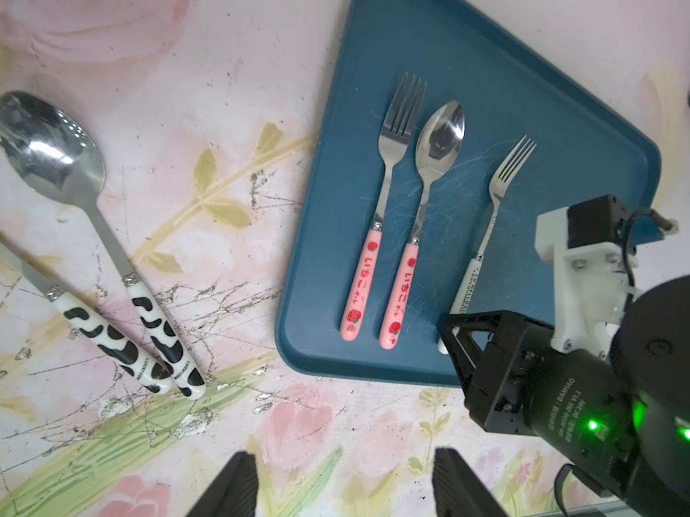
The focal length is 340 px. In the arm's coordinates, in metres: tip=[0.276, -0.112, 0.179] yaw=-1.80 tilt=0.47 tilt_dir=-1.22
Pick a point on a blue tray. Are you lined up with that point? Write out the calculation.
Blue tray: pixel (413, 28)
Going straight down, the gripper lands at: (255, 307)
Gap right in the image ~ 0.118 m
Gap up in the image ~ 0.178 m
Image right, in the arm's axes = (cos(yaw), sin(yaw)) = (cos(-1.80), sin(-1.80)) = (-0.227, -0.974)
Image up, in the arm's axes = (-sin(yaw), cos(yaw)) = (0.974, -0.227)
Move = gap right * image right + gap up * image up = 0.118 * (-0.227, -0.974) + 0.178 * (0.974, -0.227) = (0.147, -0.155) m
Goal = tip + move = (0.276, -0.112) + (0.147, -0.155) = (0.423, -0.267) m
Distance to move = sqrt(0.147**2 + (-0.155)**2) = 0.214 m
Lined up (within 0.02 m)? 0.214 >= 0.02, so no
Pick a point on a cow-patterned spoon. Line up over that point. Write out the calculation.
Cow-patterned spoon: pixel (51, 150)
Going straight down, the gripper lands at: (255, 307)
Gap right in the image ~ -0.095 m
Gap up in the image ~ 0.093 m
Image right, in the arm's axes = (cos(yaw), sin(yaw)) = (cos(-1.80), sin(-1.80)) = (-0.227, -0.974)
Image up, in the arm's axes = (-sin(yaw), cos(yaw)) = (0.974, -0.227)
Move = gap right * image right + gap up * image up = -0.095 * (-0.227, -0.974) + 0.093 * (0.974, -0.227) = (0.112, 0.071) m
Goal = tip + move = (0.276, -0.112) + (0.112, 0.071) = (0.388, -0.041) m
Distance to move = sqrt(0.112**2 + 0.071**2) = 0.133 m
Lined up to begin with (within 0.02 m)? 0.133 >= 0.02, so no
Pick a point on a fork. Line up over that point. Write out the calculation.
Fork: pixel (406, 102)
Going straight down, the gripper lands at: (255, 307)
Gap right in the image ~ 0.110 m
Gap up in the image ~ 0.132 m
Image right, in the arm's axes = (cos(yaw), sin(yaw)) = (cos(-1.80), sin(-1.80)) = (-0.227, -0.974)
Image up, in the arm's axes = (-sin(yaw), cos(yaw)) = (0.974, -0.227)
Move = gap right * image right + gap up * image up = 0.110 * (-0.227, -0.974) + 0.132 * (0.974, -0.227) = (0.104, -0.137) m
Goal = tip + move = (0.276, -0.112) + (0.104, -0.137) = (0.380, -0.249) m
Distance to move = sqrt(0.104**2 + (-0.137)**2) = 0.172 m
Lined up to begin with (within 0.02 m)? 0.172 >= 0.02, so no
